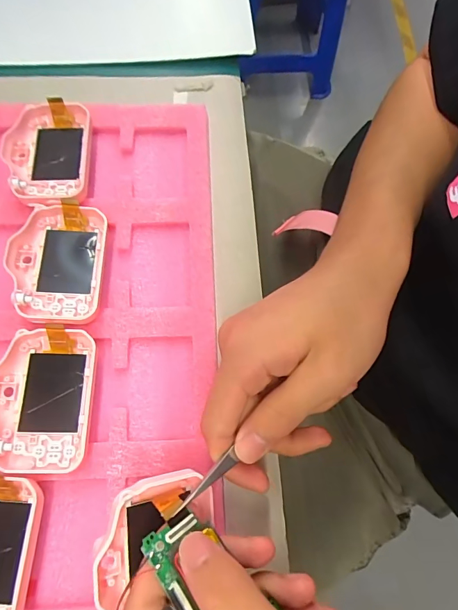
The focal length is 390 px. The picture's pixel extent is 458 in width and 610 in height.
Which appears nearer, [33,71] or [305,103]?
[33,71]

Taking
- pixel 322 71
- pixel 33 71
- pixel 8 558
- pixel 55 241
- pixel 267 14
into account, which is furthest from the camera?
pixel 267 14

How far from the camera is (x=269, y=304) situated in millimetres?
211

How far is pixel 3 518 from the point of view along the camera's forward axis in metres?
0.210

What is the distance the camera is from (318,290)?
21.0cm

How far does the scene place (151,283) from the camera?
0.279 m

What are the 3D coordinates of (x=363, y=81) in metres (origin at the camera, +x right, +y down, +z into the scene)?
(0.464, -0.771, 1.411)

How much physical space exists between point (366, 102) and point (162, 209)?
145.0 cm

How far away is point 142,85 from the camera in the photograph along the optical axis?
1.158ft

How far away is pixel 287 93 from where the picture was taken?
1.265m

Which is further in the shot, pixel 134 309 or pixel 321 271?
pixel 134 309

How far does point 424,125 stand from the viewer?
300mm

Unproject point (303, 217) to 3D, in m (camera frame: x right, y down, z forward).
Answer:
(0.077, -0.091, 0.418)

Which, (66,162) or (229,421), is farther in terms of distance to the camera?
(66,162)

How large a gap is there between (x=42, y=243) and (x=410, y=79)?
0.316 metres

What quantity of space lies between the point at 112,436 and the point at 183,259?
0.425ft

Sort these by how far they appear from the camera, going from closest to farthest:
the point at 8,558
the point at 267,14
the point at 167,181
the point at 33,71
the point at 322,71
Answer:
the point at 8,558 < the point at 167,181 < the point at 33,71 < the point at 322,71 < the point at 267,14

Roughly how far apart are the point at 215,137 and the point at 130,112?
0.229 ft

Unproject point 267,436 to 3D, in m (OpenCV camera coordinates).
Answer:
(0.020, 0.069, 0.203)

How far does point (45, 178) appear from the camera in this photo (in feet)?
0.941

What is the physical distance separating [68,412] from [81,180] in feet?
0.539

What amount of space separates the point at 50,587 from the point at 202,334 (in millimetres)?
168

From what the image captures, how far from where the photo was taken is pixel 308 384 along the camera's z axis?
196 mm
